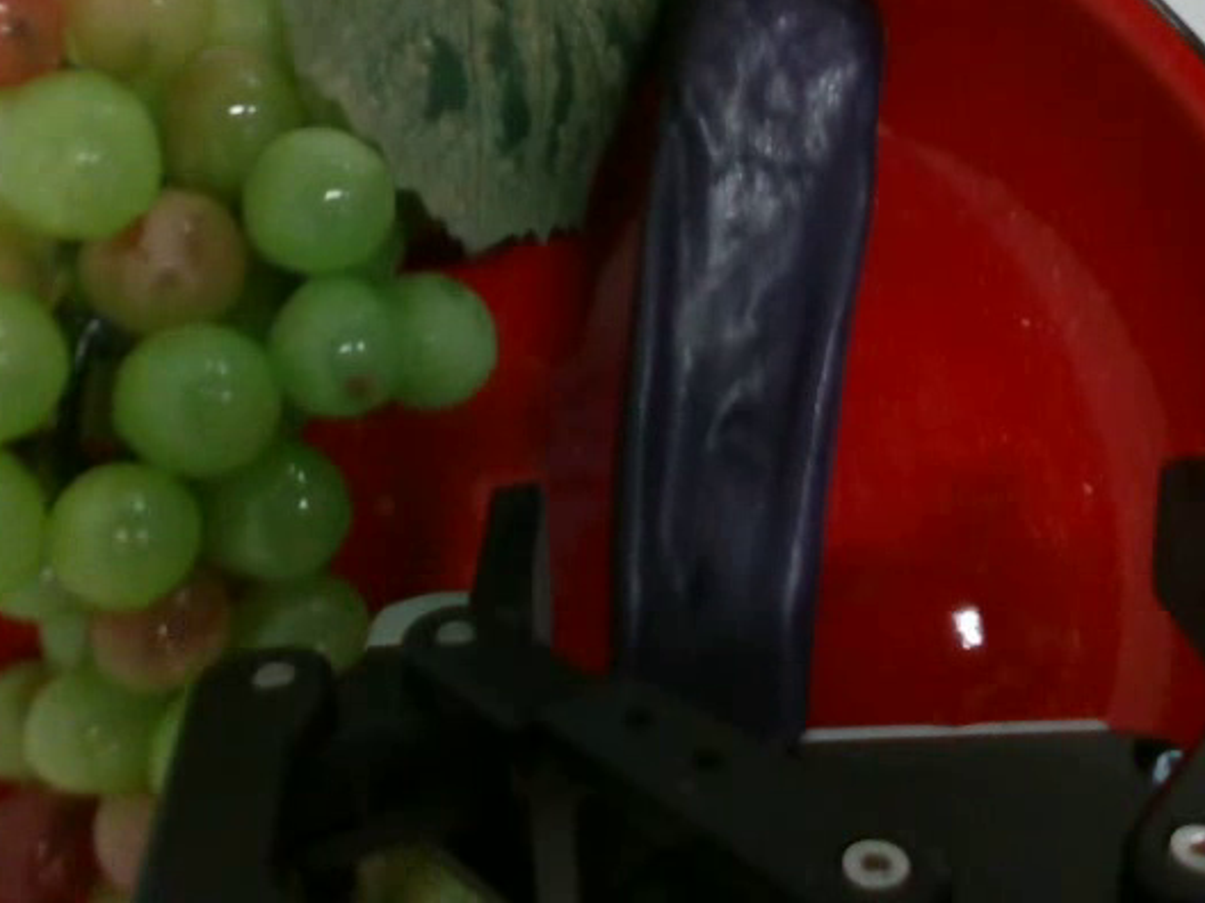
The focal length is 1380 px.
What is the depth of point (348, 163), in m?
0.190
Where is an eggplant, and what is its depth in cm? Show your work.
Pixel: (763, 185)
Opposite edges: (635, 318), (848, 345)
Size in pixels = √((848 − 635)² + (345 − 318)²) = 215 px
Real size ≈ 3.2 cm
Depth = focal length × real size ÷ size in pixels = 1380 × 3.2 ÷ 215 = 20.5 cm
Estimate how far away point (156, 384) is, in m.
0.178
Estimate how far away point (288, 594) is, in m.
0.197
